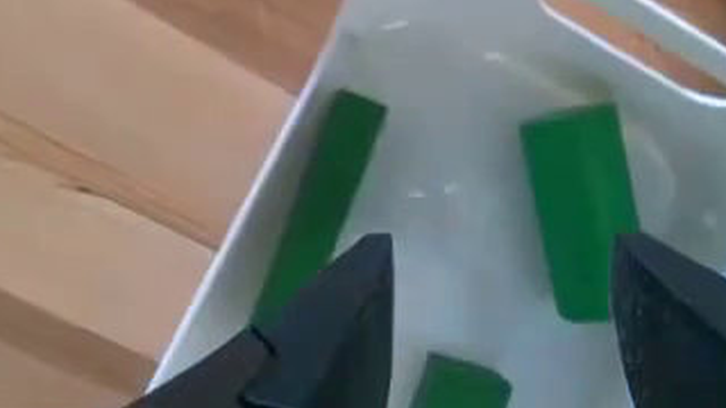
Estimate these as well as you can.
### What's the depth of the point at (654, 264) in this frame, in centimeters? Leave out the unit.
9.0

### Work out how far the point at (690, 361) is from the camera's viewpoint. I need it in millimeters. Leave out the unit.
77

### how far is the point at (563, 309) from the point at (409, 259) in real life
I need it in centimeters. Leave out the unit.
5.0

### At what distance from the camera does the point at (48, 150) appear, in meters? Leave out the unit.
0.216

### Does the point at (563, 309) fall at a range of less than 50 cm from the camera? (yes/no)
Yes

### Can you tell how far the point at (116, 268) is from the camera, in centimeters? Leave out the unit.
22.2

